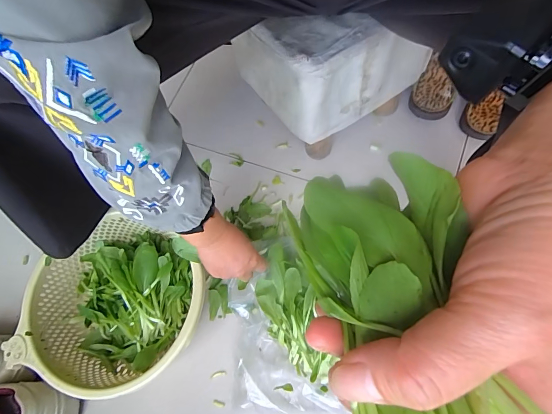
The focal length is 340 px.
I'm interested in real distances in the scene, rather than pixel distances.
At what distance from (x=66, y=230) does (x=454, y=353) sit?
507 millimetres

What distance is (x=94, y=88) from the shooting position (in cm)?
24.8

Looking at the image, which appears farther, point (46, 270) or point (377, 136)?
point (377, 136)

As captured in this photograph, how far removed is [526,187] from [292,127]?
18.62 inches

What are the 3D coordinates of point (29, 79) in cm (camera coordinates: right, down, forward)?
(-16.3, -8.4, 22.9)

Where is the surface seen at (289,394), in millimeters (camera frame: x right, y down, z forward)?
(20, 280, 493)

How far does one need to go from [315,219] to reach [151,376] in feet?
1.38

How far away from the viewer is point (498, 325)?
0.09m

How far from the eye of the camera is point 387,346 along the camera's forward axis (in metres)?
0.10

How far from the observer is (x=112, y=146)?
0.919 ft

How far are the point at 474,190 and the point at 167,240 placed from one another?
0.55m

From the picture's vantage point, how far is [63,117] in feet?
0.83

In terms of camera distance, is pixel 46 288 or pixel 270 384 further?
pixel 46 288

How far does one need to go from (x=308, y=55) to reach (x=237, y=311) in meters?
0.40

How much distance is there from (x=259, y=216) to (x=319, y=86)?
0.867 feet

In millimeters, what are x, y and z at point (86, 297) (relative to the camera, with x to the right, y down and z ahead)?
(-350, 168, 617)

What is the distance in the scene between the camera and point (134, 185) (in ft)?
1.05

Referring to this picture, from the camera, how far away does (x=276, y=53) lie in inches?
17.57

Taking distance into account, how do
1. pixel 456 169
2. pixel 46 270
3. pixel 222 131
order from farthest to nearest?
pixel 222 131 → pixel 456 169 → pixel 46 270

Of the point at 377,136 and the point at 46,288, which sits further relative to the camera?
the point at 377,136

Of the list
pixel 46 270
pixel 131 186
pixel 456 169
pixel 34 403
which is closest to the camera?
pixel 131 186

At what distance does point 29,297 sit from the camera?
21.08 inches

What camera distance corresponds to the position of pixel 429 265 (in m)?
0.13
